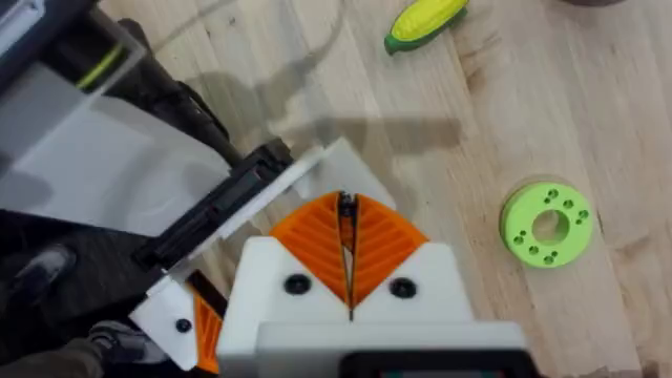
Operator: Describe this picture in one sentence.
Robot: A white and orange gripper hangs over a pale wooden surface with a toy ear of corn and a round green part on it, and another gripper-like device is at the left.
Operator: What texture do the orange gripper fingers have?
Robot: Parallel ridges
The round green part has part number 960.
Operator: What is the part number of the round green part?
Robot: 960
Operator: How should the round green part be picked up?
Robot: Grip it across its outer edge, or put one finger in the center hole and close on the rim.
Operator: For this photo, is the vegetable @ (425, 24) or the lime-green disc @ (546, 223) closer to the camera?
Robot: The vegetable
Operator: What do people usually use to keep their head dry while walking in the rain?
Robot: An umbrella
